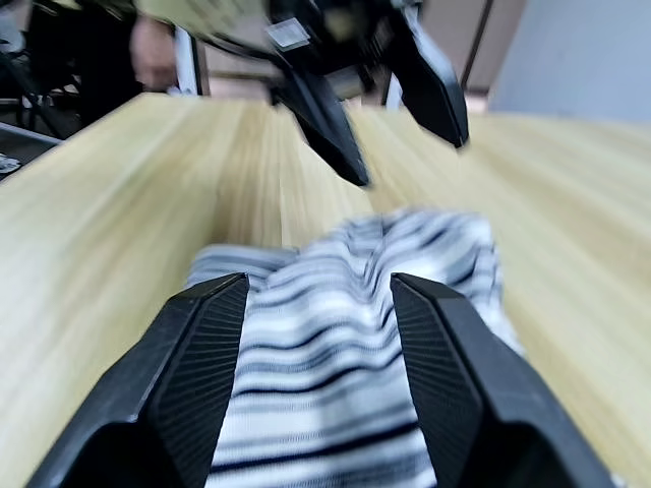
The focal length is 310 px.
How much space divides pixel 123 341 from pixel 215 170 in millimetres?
218

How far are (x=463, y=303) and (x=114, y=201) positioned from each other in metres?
0.28

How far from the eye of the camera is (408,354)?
8.5 cm

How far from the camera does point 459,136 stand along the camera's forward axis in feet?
0.50

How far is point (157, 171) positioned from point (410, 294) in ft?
1.02

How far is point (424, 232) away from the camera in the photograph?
20.9 centimetres

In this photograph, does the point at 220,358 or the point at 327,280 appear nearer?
the point at 220,358

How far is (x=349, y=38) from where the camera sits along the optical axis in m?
0.17

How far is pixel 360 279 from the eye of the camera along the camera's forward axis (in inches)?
7.30

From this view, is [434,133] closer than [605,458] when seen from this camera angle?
No

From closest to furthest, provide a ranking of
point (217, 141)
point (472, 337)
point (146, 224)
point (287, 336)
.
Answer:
point (472, 337), point (287, 336), point (146, 224), point (217, 141)

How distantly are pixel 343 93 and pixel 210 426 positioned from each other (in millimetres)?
182

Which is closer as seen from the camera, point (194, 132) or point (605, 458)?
point (605, 458)

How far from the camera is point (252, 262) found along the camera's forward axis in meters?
0.19

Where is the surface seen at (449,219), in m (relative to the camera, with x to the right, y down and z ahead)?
(0.088, -0.030, 0.217)

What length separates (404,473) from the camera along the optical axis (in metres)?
0.11

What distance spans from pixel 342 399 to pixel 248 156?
30.7 cm

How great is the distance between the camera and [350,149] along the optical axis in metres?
0.14

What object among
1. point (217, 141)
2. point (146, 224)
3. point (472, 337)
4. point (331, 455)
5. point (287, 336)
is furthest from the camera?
point (217, 141)

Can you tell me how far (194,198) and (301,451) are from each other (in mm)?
229

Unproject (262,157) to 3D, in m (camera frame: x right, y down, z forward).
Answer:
(-0.071, -0.121, 0.356)

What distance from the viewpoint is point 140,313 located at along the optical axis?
0.528 feet

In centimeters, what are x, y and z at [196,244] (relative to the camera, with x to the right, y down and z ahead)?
(-8.8, -1.2, 21.4)
